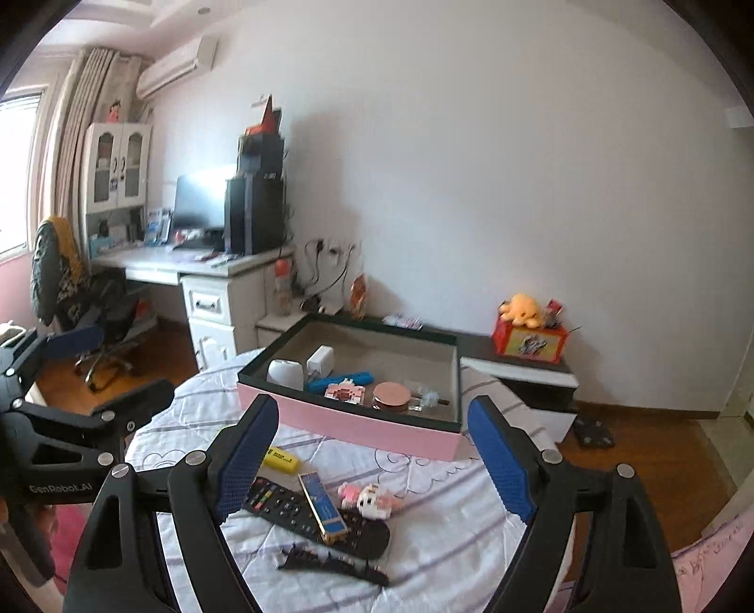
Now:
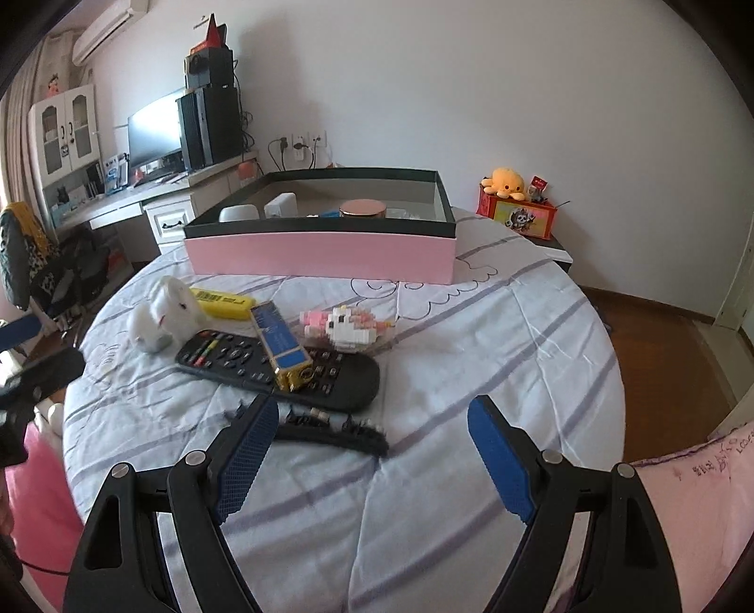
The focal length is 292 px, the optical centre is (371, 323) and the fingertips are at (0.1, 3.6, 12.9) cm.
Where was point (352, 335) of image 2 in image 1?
[375, 512]
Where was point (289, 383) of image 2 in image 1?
[330, 540]
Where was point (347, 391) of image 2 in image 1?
[367, 546]
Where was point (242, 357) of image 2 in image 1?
[293, 510]
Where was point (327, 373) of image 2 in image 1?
[355, 533]
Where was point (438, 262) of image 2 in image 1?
[443, 446]
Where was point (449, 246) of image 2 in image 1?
[453, 437]
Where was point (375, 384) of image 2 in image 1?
[386, 542]
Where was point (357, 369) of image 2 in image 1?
[374, 530]
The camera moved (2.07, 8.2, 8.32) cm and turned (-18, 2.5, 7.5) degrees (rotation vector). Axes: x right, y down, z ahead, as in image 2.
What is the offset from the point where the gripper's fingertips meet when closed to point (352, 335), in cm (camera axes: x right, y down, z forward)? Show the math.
In image 1: (375, 512)
Lens distortion: too large to triangulate
Depth ≈ 17.0 cm
Right of the camera = (x − centre x) × depth / focal length = (352 − 371) × 17.0 / 292 = -1.1 cm
Down from the camera = (y − centre y) × depth / focal length = (335 − 323) × 17.0 / 292 = 0.7 cm
From the fingertips = (right, down, depth) − fingertips = (-1.1, 0.7, 17.0) − (0.1, 3.6, 12.9) = (-1.2, -2.9, 4.1) cm
Between the fingers? no
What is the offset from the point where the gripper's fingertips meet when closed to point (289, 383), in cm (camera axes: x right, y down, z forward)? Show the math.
In image 1: (330, 540)
Lens distortion: significant, but it mostly cancels in the depth
Corrected for the turn = (330, 540) rotated by (18, -2.5, -7.5) degrees = (343, 426)
Parallax in x = 343 − 289 = 54 px
Pixels from centre = 343 − 371 = -28 px
Depth = (focal length × move right − pixels from centre × move ahead) / parallax = (292 × 2.07 − (-28) × 8.32) / 54 = (604.44 − (-232.96)) / 54 = 837.4 / 54 = 15.5 cm
Right of the camera ≈ -4.6 cm
Down from the camera ≈ 3.4 cm
From the fingertips = (right, down, depth) − fingertips = (-4.6, 3.4, 15.5) − (0.1, 3.6, 12.9) = (-4.7, -0.2, 2.6) cm
Between the fingers? no
